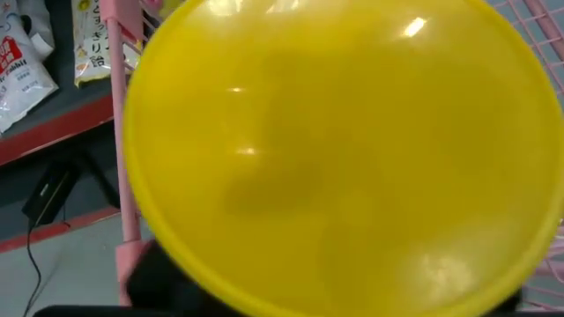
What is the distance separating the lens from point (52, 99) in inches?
19.62

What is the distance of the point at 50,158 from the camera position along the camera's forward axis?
3.243ft

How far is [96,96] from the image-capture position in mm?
476

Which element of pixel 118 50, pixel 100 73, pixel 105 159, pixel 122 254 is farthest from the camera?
pixel 105 159

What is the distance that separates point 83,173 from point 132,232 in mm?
986

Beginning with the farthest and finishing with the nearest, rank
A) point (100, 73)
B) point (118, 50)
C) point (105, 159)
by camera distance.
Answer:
1. point (105, 159)
2. point (100, 73)
3. point (118, 50)

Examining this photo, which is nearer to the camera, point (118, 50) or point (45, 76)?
point (118, 50)

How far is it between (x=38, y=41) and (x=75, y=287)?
0.857 meters

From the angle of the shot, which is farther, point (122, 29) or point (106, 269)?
point (106, 269)

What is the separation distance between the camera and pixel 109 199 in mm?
909

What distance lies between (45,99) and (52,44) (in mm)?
99

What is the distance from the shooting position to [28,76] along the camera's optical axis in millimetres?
486

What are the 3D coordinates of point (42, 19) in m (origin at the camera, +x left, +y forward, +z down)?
(0.432, 0.528, -0.254)

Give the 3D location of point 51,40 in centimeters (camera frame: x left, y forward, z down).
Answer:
(40.5, 51.2, -21.0)

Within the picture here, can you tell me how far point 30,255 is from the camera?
100.6 cm

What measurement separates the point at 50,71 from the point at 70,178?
576 millimetres

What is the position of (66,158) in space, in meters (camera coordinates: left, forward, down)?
(0.723, 0.979, -0.002)

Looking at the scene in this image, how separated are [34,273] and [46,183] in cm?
36.6

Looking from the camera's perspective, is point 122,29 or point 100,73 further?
point 100,73

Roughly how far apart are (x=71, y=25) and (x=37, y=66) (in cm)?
9.9

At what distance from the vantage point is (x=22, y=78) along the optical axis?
487 millimetres

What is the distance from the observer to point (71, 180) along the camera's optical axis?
3.152 ft

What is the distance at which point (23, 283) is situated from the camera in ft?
3.436
